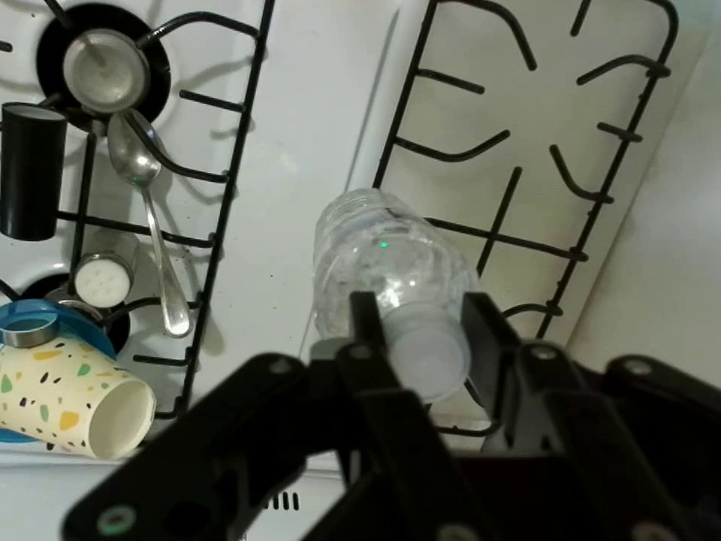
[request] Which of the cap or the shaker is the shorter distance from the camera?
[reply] The cap
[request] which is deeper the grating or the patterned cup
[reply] The grating
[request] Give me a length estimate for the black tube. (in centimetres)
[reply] About 9.9 centimeters
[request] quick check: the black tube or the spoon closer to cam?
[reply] The black tube
